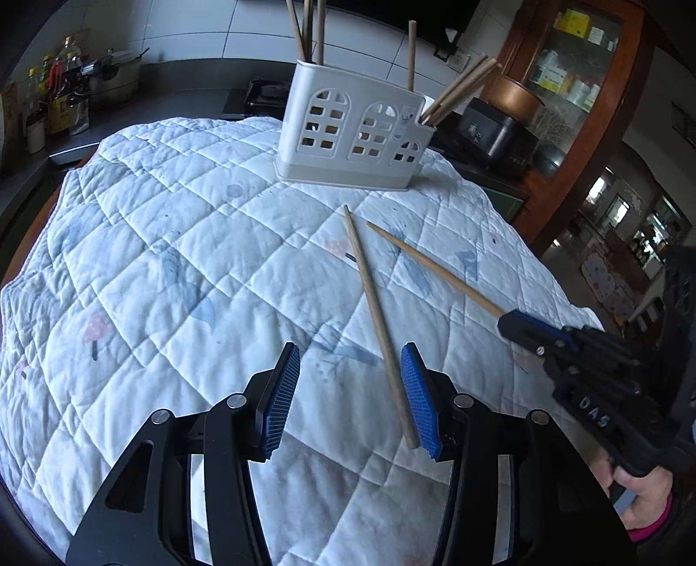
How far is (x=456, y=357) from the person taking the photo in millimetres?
199

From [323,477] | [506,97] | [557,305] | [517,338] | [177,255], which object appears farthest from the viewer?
[506,97]

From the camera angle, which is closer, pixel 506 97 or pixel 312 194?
pixel 312 194

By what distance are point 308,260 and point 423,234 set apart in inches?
6.07

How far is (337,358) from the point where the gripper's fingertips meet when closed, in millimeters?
42

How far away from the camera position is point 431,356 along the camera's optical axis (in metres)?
0.192

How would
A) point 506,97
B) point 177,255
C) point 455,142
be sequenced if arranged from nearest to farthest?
point 177,255
point 506,97
point 455,142

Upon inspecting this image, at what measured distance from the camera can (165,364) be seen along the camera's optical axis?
127 millimetres

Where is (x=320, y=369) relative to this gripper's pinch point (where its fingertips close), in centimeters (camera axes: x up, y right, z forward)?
(-2.0, -1.9, 3.0)

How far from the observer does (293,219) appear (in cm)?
25.1

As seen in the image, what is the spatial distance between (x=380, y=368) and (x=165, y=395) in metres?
0.137

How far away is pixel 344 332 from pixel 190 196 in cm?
20.7

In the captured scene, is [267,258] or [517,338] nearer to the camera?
[517,338]

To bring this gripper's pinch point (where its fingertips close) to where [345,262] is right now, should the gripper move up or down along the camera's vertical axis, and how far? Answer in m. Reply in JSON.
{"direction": "up", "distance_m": 0.051}

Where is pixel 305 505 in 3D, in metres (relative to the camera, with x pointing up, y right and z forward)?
(-0.115, -0.024, 0.101)

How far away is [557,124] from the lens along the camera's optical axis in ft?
2.473

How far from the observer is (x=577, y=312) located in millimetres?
312

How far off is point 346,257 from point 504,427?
19.3cm

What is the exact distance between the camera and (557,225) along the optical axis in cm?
92.8

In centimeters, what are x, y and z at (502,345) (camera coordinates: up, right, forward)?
(-6.1, 14.6, 22.6)

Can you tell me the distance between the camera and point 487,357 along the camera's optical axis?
8.21 inches

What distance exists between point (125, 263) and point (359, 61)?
1.075 metres

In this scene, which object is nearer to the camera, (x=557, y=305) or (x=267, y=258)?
(x=267, y=258)

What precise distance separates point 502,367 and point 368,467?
152mm

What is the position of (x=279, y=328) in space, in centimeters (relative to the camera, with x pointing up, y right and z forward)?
(-3.0, -4.7, 17.1)

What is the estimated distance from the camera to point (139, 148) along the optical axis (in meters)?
0.270

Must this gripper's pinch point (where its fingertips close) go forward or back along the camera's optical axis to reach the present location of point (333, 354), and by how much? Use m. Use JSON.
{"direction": "forward", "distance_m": 0.040}
